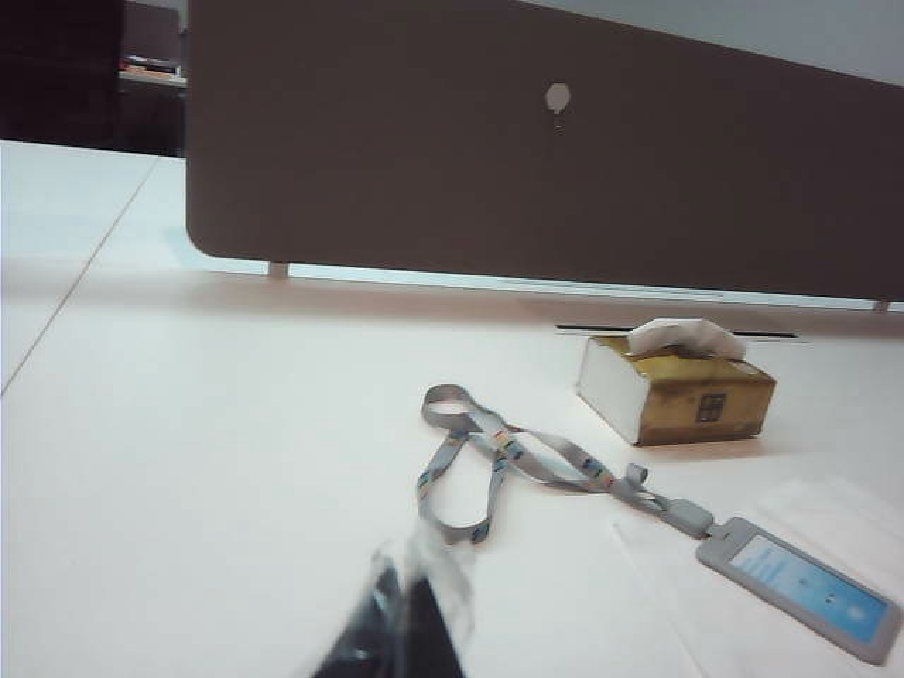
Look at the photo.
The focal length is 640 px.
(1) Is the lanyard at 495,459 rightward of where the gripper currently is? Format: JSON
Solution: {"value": true}
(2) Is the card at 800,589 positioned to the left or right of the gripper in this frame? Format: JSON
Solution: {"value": "right"}
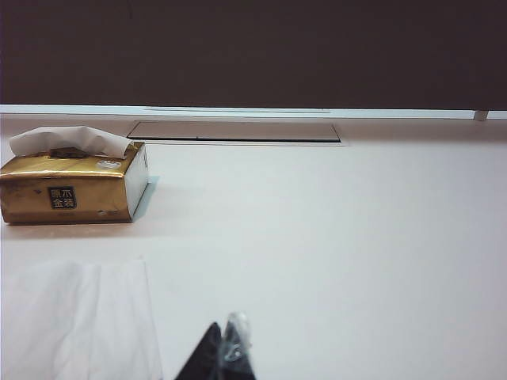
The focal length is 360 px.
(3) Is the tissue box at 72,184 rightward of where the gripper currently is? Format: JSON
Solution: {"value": false}
